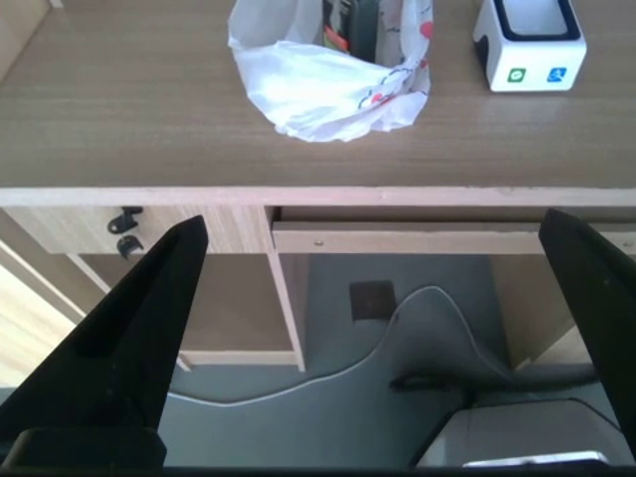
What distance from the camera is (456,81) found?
1.673 ft

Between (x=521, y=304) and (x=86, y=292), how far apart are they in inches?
33.59

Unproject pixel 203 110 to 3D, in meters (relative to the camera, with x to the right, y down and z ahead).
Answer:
(-0.125, -0.140, 0.490)

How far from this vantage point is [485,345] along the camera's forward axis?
102.6cm

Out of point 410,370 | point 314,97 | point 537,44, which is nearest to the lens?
point 314,97

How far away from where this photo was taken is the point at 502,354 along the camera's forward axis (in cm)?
101.1

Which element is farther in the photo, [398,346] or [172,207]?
[398,346]

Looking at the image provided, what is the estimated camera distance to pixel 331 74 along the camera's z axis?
1.338 ft

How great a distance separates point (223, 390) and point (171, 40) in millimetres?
742

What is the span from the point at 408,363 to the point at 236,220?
0.675 meters

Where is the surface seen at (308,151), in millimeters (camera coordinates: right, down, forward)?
(-9, -87, 450)

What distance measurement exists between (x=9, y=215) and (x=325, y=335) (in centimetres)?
71.0

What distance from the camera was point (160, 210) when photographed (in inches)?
18.72

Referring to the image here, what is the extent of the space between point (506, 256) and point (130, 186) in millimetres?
893

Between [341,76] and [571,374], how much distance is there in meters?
0.923

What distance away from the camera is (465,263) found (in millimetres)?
1158

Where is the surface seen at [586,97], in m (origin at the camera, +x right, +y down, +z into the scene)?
(0.306, -0.160, 0.491)

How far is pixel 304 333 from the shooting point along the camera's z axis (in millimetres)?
1027

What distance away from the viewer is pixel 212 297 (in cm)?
102.0

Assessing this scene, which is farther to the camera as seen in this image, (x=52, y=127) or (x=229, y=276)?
(x=229, y=276)

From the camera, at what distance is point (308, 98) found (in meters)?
0.420

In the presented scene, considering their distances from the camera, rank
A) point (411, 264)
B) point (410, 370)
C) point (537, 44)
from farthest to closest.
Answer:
1. point (411, 264)
2. point (410, 370)
3. point (537, 44)

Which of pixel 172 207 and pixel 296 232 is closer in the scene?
pixel 172 207
